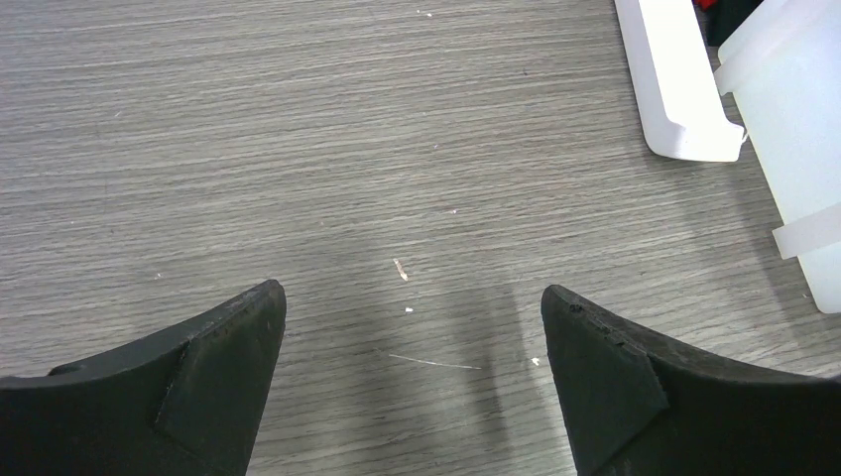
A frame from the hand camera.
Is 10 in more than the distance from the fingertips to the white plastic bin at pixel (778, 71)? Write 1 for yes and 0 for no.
1
